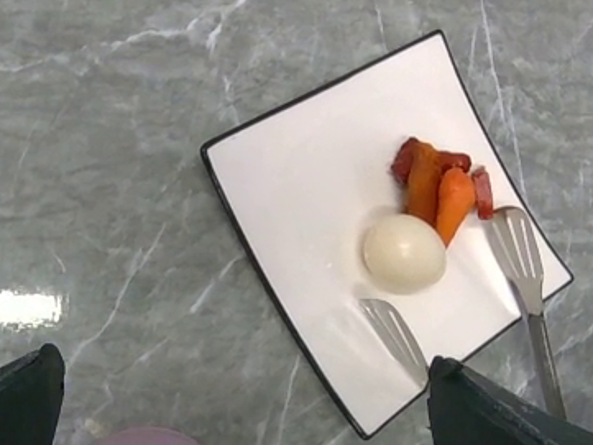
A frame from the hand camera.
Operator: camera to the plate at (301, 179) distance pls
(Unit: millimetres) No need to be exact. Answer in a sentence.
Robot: It's roughly 428 mm from the lens.
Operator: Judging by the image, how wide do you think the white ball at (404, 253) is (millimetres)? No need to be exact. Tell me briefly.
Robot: Approximately 50 mm.
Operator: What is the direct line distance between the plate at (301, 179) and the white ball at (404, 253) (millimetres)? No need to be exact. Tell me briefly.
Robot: About 84 mm, straight-line.
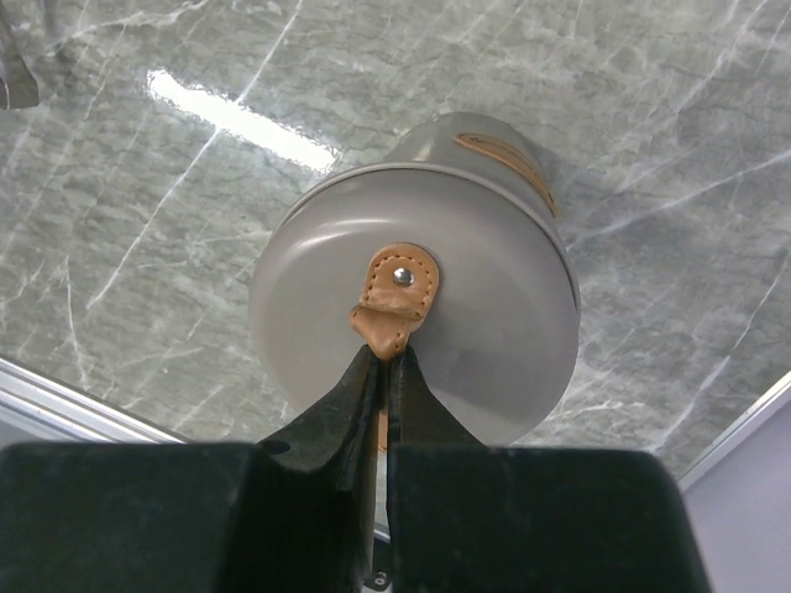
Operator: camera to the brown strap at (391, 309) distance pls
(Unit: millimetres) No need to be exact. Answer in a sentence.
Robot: It's roughly 131 mm from the lens.
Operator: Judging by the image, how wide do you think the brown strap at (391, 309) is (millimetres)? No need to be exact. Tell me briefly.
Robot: Approximately 19 mm.
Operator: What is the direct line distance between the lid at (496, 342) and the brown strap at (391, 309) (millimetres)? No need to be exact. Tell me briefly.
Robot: About 33 mm, straight-line.
